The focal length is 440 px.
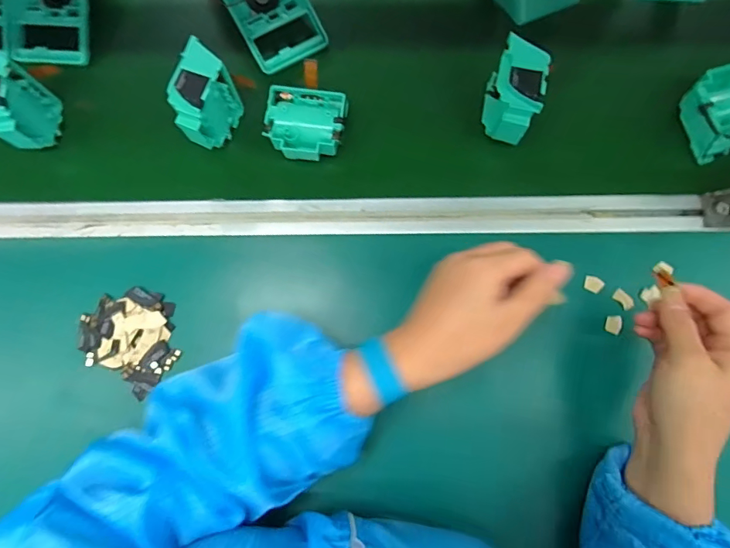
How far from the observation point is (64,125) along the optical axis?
0.459m

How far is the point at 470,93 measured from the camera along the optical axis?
456 millimetres

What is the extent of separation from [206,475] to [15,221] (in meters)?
0.342

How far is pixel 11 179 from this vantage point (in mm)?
579

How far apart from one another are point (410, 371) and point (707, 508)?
226mm

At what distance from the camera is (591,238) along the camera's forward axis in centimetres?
42.4

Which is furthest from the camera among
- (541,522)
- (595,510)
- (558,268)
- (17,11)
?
(17,11)

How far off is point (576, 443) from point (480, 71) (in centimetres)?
37.3

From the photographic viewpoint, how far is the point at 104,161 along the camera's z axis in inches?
18.98

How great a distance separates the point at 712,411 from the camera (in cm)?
30.2

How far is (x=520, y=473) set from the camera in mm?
416

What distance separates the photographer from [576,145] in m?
0.478

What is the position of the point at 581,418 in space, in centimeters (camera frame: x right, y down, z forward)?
(20.2, 13.4, 40.6)

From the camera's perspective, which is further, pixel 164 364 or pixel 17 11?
pixel 17 11

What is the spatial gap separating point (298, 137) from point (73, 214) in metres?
0.242

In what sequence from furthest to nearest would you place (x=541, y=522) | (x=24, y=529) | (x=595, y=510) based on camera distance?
1. (x=541, y=522)
2. (x=595, y=510)
3. (x=24, y=529)

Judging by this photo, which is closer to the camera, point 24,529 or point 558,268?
point 24,529

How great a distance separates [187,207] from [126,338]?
5.46 inches

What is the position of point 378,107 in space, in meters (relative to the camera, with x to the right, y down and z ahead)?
(0.015, -0.183, 0.479)

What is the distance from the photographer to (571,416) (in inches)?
16.21

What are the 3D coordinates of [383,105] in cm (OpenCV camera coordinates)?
(2.1, -18.4, 47.8)

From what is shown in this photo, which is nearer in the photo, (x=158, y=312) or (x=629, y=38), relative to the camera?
(x=158, y=312)

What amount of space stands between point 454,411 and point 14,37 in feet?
2.006
